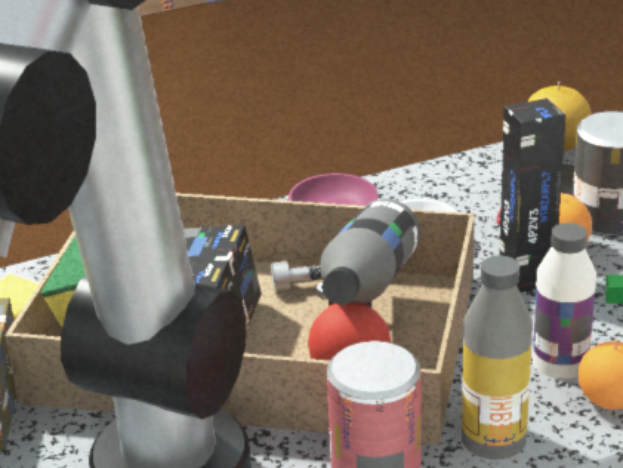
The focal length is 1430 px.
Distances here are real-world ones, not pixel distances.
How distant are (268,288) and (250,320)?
2.28 inches

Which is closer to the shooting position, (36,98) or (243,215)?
(36,98)

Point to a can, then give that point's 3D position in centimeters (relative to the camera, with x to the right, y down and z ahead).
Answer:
(375, 419), at (4.9, 14.4, 110.4)

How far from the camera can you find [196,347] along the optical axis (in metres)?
1.053

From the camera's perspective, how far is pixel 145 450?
112.1 centimetres

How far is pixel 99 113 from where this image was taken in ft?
3.061

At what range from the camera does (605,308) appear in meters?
1.369

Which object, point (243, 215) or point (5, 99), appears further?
point (243, 215)

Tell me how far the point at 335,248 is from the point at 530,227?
0.737 feet

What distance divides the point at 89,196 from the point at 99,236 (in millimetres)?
35

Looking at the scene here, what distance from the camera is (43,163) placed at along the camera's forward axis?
0.813 meters

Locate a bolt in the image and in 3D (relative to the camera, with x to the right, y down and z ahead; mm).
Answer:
[292,276], at (-19, 41, 1400)

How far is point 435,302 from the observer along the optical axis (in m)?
1.385

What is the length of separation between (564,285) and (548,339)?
0.061m

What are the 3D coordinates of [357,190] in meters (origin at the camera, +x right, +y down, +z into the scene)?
(0.050, -0.048, 1.560)

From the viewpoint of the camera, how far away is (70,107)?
2.717 feet

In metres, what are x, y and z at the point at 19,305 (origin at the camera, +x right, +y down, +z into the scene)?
(-0.279, 0.069, 1.369)

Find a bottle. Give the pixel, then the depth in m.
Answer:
(564,304), 1.237 m

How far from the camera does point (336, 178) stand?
157.1cm
